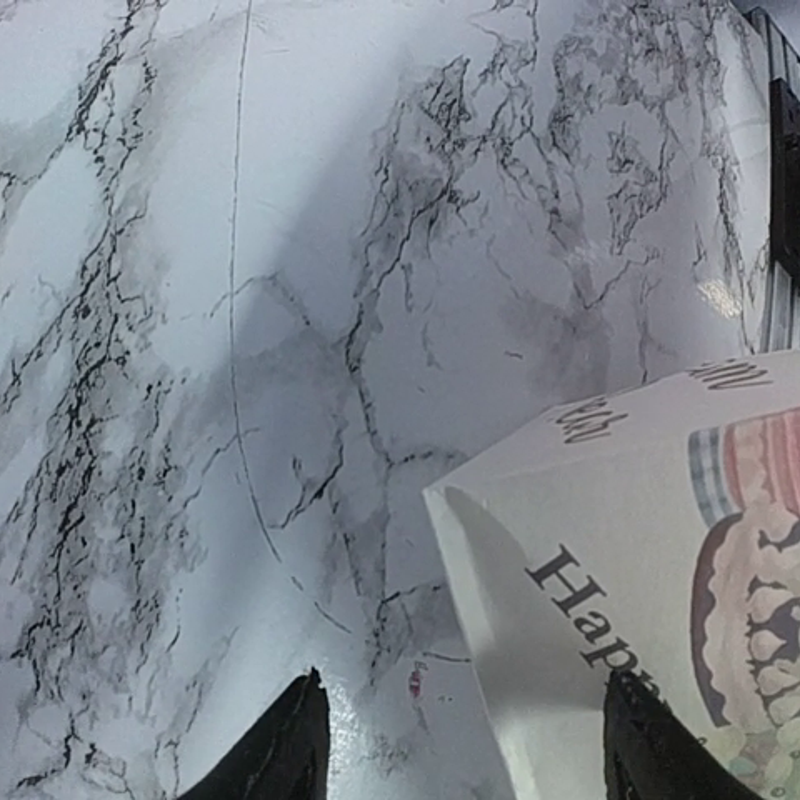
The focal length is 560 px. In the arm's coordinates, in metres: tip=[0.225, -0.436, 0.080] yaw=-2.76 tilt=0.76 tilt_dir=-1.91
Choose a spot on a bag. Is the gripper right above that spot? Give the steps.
Bag: pixel (747, 534)
Where the gripper would land: (338, 622)
Error right in the picture: about 0.031 m
Error up in the picture: about 0.031 m
Picture right, in the arm's axes = (cos(yaw), sin(yaw)) = (cos(-2.76), sin(-2.76)) = (-0.928, -0.372)
Picture up, in the arm's axes = (-sin(yaw), cos(yaw)) = (0.372, -0.928)
Move = error right * picture right + error up * picture up = 0.031 * (-0.928, -0.372) + 0.031 * (0.372, -0.928) = (-0.017, -0.040) m
New position = tip + move = (0.225, -0.436) + (-0.017, -0.040) = (0.208, -0.476) m
Length of the move = sqrt((-0.017)^2 + (-0.040)^2) = 0.043 m
Lined up (within 0.02 m)? 0.043 >= 0.02, so no
